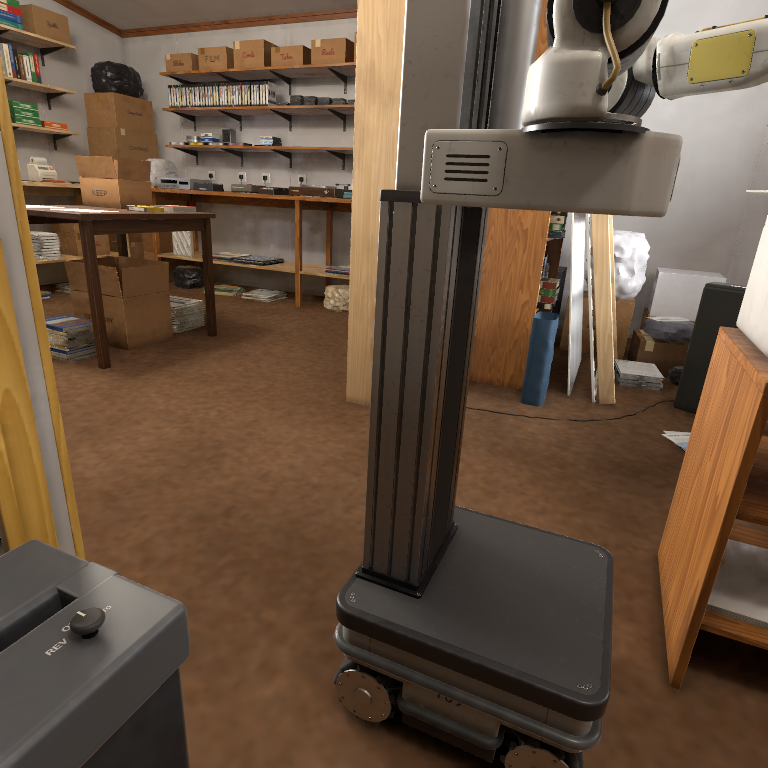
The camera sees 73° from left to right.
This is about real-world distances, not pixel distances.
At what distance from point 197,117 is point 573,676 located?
5475mm

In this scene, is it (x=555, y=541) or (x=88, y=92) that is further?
(x=88, y=92)

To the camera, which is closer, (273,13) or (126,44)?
(273,13)

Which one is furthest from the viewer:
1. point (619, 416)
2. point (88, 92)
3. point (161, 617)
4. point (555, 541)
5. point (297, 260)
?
point (88, 92)

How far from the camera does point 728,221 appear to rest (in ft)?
11.408

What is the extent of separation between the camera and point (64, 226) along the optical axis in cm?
437.7

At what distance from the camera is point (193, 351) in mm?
3027

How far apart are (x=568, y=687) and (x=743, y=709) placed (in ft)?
1.763

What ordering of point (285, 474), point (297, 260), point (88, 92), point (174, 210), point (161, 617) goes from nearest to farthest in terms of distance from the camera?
point (161, 617)
point (285, 474)
point (174, 210)
point (297, 260)
point (88, 92)

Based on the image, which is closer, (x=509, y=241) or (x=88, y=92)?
(x=509, y=241)

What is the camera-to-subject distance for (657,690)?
40.72 inches

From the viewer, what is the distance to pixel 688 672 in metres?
1.079

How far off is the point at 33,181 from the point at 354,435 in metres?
3.912

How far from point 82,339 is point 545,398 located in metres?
2.438

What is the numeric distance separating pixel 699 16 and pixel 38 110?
504.4cm

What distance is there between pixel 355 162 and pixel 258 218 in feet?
10.380

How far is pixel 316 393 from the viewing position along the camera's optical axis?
2.488 meters

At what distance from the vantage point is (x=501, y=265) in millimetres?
2551

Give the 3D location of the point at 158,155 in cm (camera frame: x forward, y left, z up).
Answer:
(506.6, 220.0, 222.9)

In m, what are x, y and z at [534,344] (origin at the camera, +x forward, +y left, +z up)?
(2.398, -0.695, 0.182)

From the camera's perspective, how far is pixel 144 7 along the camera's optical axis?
4426 mm

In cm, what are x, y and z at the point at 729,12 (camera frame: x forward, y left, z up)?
(317.6, -211.3, 227.2)

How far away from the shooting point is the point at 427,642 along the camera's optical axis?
81.1 cm
